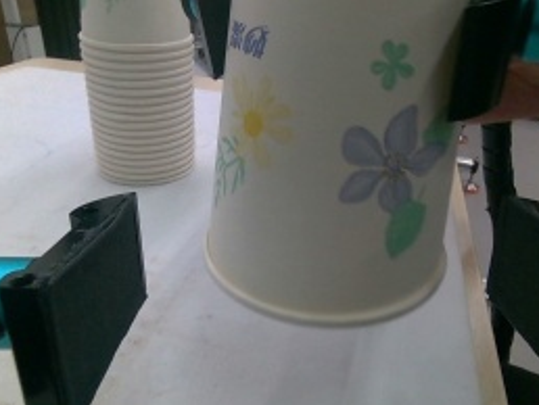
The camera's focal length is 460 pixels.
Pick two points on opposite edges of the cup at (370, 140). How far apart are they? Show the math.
Actual span ≈ 5.5 cm
Opposite edges: (220, 125), (455, 150)
Span in the image = √((455 − 220)² + (150 − 125)²) = 236 px
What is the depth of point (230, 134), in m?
0.106
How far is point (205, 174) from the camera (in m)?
0.340
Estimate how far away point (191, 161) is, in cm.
33.7
